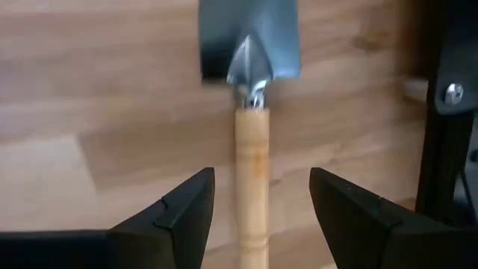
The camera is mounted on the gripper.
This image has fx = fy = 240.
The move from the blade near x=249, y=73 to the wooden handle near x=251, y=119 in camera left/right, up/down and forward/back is 0.1 cm right, 2.2 cm down and 0.3 cm forward.
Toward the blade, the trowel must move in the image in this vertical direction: down.
